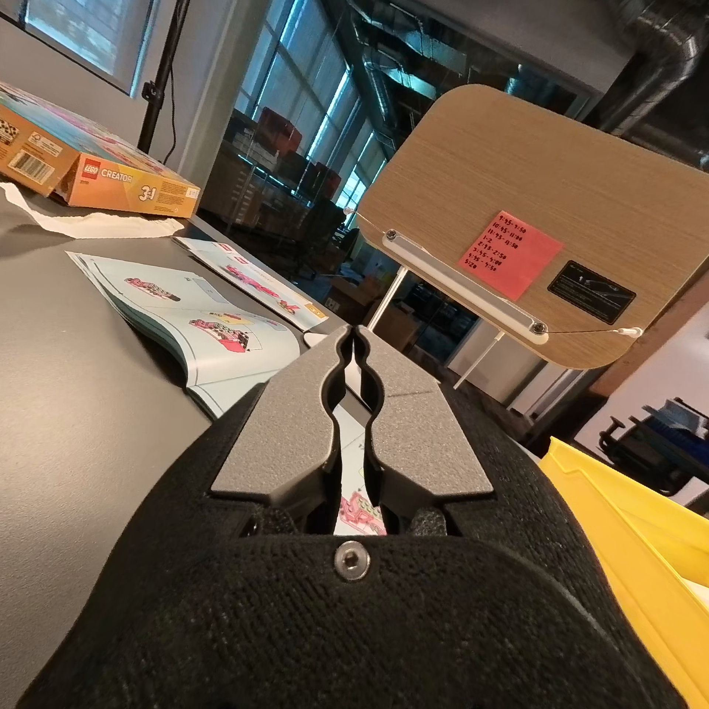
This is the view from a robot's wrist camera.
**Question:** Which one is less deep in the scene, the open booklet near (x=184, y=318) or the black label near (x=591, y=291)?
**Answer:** The open booklet

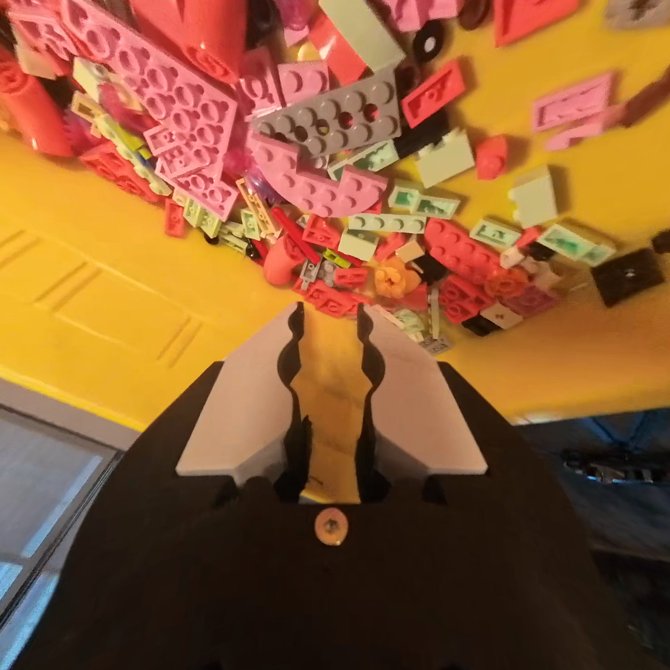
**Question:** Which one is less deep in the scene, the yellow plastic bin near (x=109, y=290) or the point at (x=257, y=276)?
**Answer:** The yellow plastic bin near (x=109, y=290)

